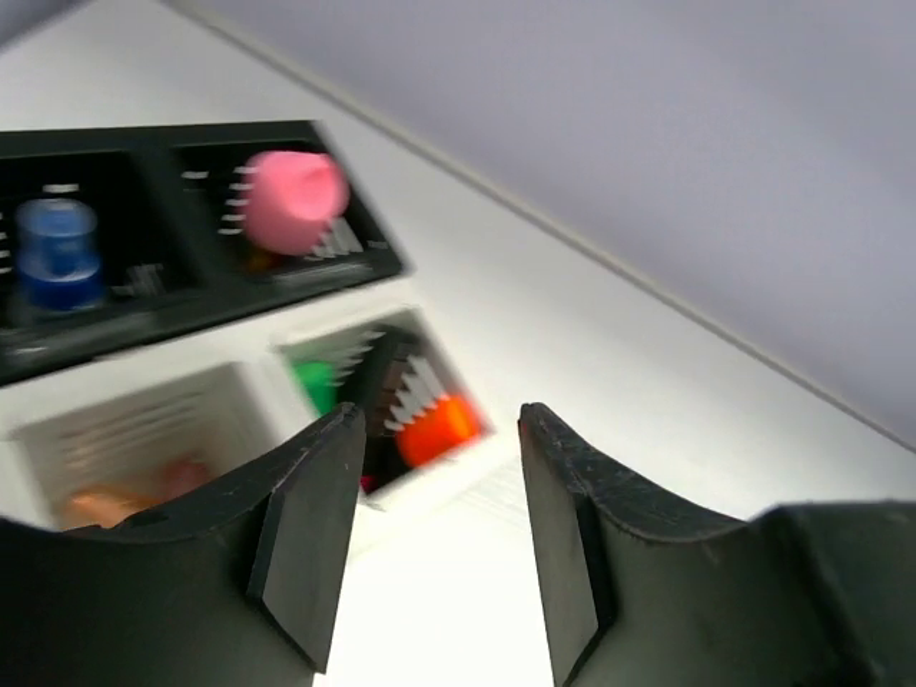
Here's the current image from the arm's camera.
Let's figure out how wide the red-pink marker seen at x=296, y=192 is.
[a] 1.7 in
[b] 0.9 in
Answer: a
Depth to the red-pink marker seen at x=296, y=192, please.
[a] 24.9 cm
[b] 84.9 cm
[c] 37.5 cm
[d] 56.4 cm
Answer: a
